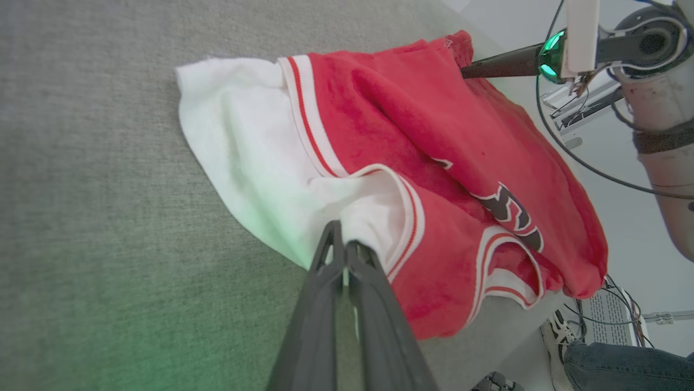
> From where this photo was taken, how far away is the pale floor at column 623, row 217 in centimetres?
108.7 centimeters
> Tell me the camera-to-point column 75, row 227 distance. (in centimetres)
8.5 centimeters
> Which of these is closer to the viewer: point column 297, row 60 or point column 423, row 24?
point column 297, row 60
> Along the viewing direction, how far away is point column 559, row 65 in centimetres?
24.2 centimeters
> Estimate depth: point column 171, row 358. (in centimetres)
9.2 centimeters
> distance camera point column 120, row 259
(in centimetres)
9.0 centimeters
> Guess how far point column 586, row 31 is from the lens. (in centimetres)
21.8 centimeters
